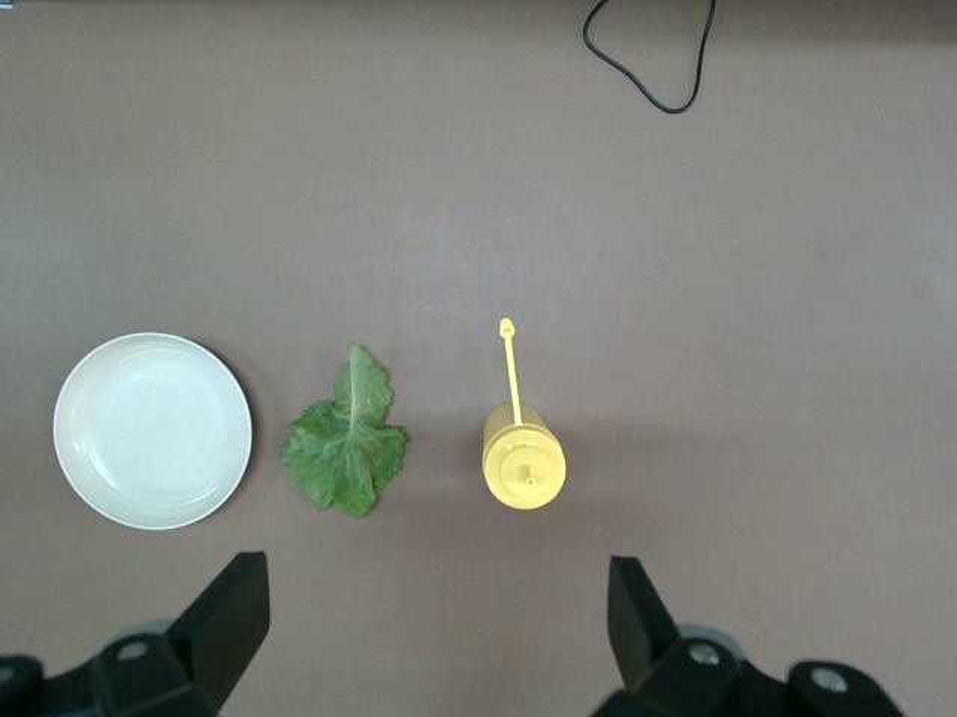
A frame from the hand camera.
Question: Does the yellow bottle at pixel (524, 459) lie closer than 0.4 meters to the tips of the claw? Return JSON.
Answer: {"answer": true}

